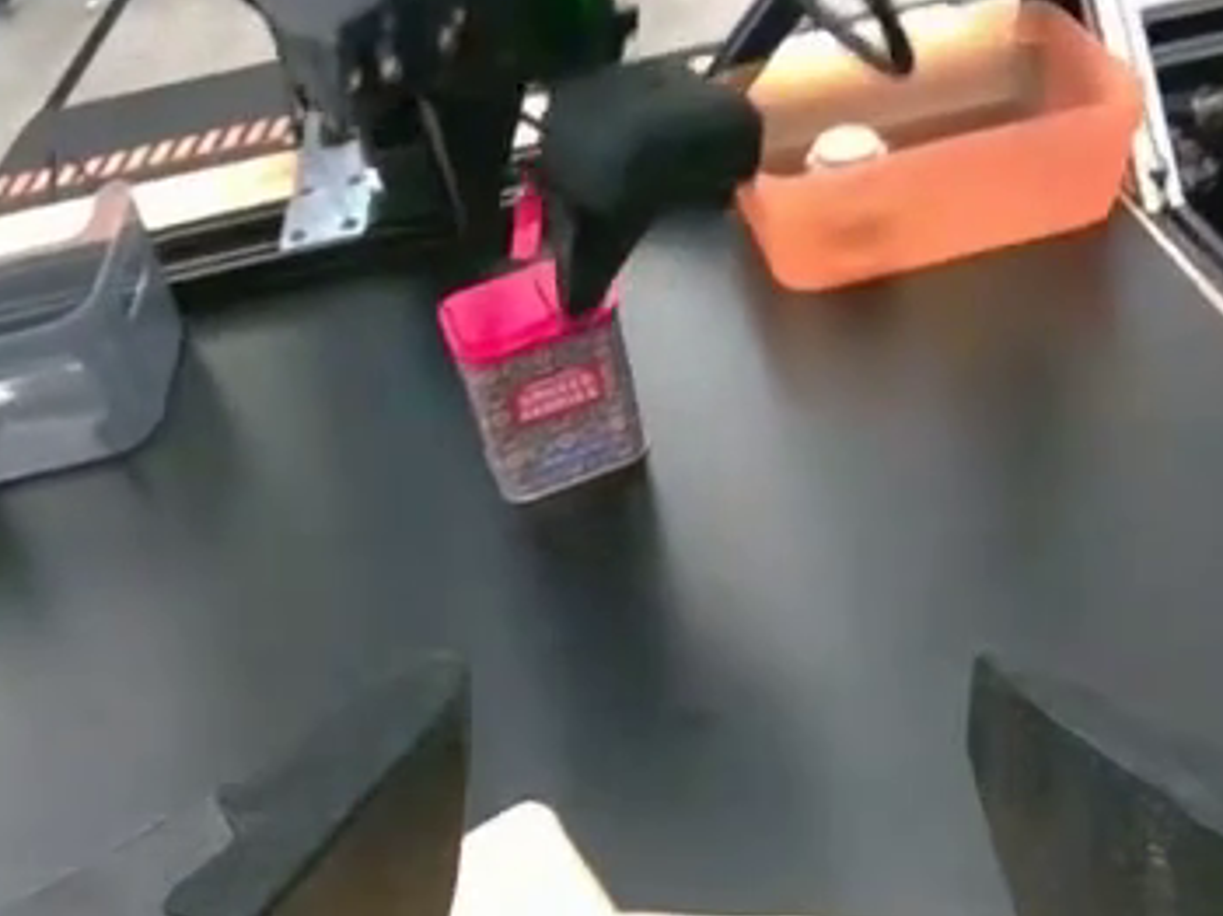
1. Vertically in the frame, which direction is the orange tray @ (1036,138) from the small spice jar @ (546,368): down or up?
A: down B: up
B
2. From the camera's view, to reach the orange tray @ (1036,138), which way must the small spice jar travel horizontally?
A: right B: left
A
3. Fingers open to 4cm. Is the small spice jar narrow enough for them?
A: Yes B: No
B
